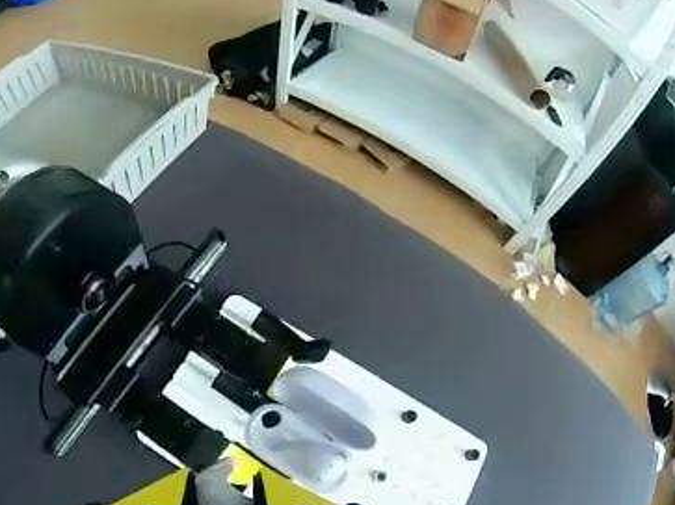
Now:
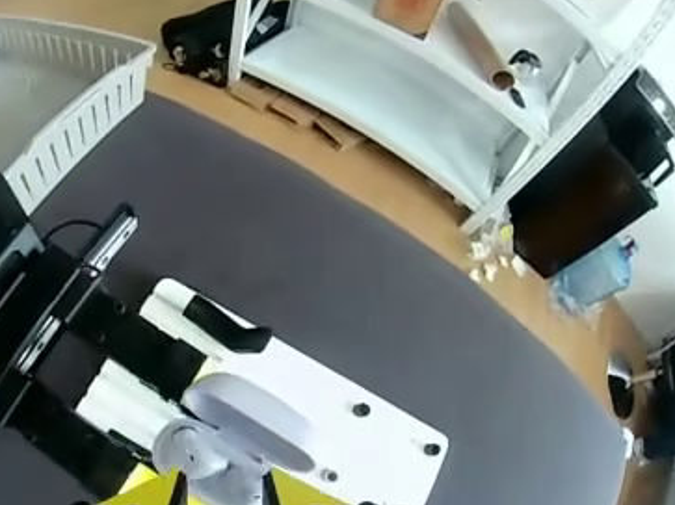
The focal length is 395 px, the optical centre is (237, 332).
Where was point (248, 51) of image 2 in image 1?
[294, 74]
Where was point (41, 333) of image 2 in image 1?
[146, 335]
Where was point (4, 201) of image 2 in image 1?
[128, 225]
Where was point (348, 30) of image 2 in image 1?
[390, 53]
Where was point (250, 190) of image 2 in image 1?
[308, 215]
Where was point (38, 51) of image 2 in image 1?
[102, 79]
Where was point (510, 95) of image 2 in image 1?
[547, 113]
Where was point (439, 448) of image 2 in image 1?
[479, 454]
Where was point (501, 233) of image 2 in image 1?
[542, 251]
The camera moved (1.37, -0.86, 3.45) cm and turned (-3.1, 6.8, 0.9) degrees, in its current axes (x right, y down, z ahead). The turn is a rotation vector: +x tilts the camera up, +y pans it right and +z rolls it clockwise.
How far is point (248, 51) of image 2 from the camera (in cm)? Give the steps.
Match in image 1: (294, 74)
Lens distortion: too large to triangulate
Depth: about 131.1 cm
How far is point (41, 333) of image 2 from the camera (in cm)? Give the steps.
Match in image 1: (146, 335)
Lens distortion: too large to triangulate
Depth: about 13.9 cm
